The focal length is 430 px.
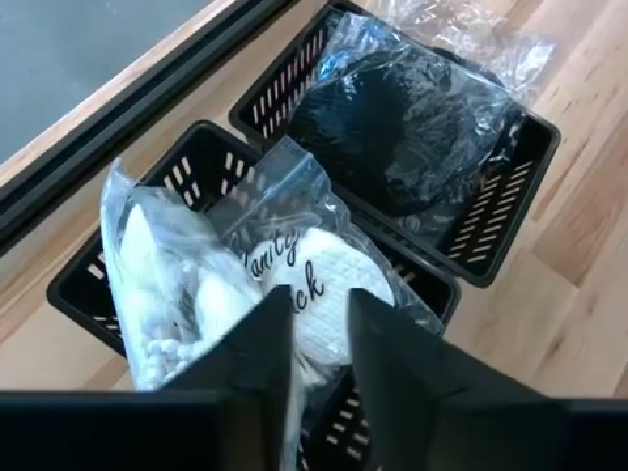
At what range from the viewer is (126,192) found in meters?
0.152

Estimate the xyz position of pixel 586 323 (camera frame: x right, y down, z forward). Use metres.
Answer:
(0.171, 0.056, 0.279)

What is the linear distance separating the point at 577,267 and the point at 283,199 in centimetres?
21.0

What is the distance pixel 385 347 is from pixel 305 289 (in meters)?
0.130

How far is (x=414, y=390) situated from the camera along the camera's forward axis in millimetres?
64

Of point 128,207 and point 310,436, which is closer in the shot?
point 128,207

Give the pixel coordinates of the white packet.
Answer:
(251, 283)

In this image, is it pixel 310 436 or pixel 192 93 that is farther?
pixel 192 93

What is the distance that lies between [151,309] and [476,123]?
0.631ft

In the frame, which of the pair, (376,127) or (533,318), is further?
(533,318)

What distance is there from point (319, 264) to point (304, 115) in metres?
0.093

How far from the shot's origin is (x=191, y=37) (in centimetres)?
27.5

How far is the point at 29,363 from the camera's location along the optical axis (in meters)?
0.208

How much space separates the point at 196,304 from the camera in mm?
153

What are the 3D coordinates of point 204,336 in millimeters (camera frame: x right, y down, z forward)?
(-39, 36, 147)

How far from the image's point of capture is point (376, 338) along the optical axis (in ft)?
0.259

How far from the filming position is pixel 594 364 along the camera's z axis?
0.886 ft

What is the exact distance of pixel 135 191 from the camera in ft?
0.516
